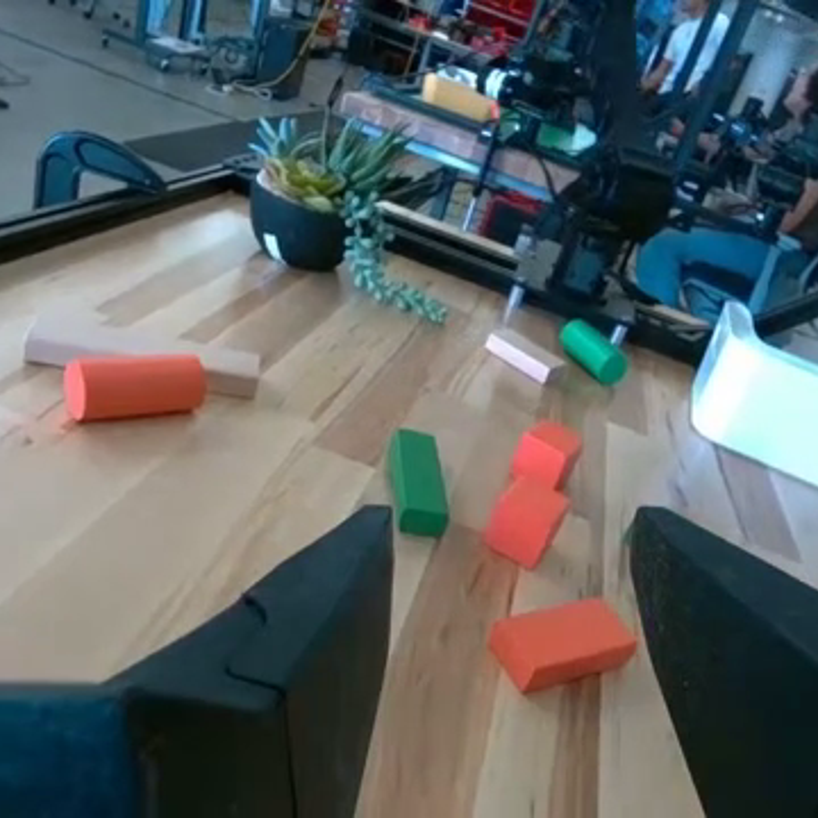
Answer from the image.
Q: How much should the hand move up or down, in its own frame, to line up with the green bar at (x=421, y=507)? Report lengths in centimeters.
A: 11.1 down
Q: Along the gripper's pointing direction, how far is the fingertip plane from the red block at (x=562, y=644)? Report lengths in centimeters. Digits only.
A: 16.2
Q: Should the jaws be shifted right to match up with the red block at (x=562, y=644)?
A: yep
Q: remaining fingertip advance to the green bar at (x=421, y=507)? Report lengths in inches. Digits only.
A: 9.1
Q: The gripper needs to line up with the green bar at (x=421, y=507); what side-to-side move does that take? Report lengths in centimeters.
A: 2.9 left
